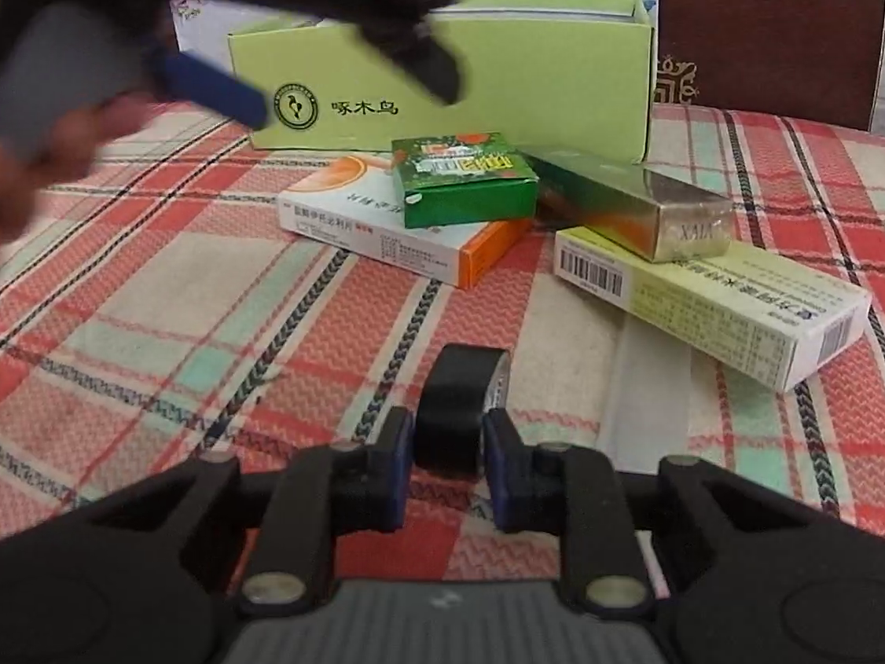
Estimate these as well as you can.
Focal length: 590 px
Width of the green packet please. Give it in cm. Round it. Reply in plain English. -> Best guess: 6 cm.
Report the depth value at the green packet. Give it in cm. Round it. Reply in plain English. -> Around 26 cm.
